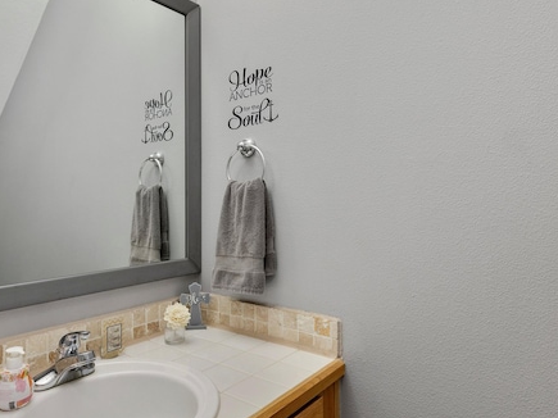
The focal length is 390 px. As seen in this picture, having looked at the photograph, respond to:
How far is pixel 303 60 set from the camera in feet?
3.87

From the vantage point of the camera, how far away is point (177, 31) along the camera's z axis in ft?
4.58

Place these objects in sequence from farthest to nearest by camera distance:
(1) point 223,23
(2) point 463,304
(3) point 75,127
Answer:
1. (1) point 223,23
2. (3) point 75,127
3. (2) point 463,304

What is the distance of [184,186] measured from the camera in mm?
1404

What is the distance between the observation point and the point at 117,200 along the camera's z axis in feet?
4.02

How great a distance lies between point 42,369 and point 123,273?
13.2 inches

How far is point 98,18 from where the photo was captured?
1.17 metres

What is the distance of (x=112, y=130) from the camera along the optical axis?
1230mm

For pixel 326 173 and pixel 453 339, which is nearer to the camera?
pixel 453 339

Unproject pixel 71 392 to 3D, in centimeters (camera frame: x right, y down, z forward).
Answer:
(-52, 46, 91)

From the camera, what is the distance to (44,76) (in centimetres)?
104

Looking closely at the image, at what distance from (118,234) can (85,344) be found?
0.35 meters

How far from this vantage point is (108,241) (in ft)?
3.90

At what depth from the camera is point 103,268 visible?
3.78ft

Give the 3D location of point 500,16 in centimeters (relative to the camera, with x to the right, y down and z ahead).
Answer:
(48, -42, 91)

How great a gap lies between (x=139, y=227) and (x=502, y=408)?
1088 mm

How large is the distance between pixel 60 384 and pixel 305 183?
85 cm

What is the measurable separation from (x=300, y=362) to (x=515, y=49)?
0.91 m

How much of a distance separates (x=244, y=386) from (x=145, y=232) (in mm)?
620

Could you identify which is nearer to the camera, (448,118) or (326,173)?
(448,118)

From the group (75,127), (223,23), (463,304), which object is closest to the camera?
(463,304)

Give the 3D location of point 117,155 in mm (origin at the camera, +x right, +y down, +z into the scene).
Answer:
(-544, -179, 1235)
